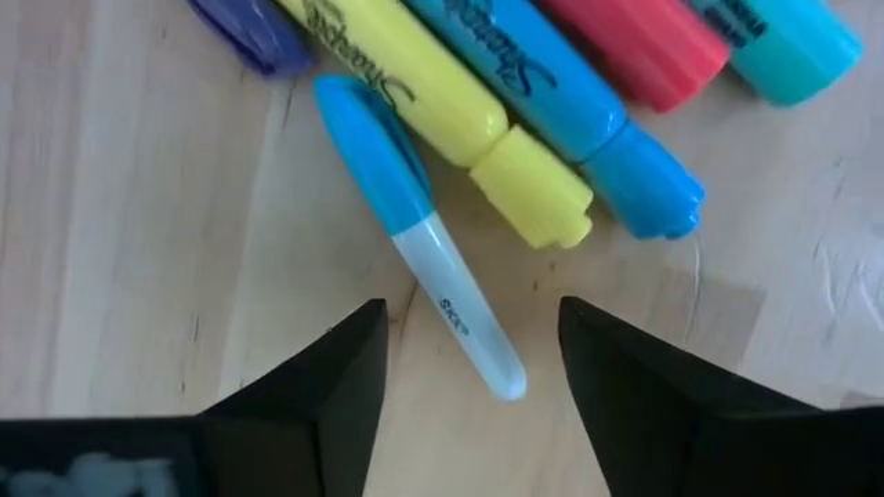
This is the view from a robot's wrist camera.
If the photo is cropped starting at the upper edge, would the teal-capped marker seen at x=363, y=124 be removed before the yellow marker seen at x=369, y=29?
(a) yes
(b) no
(b) no
Turned upside down by a half turn, would the image show the purple cap seen at x=250, y=21 in its left half?
(a) no
(b) yes
(a) no
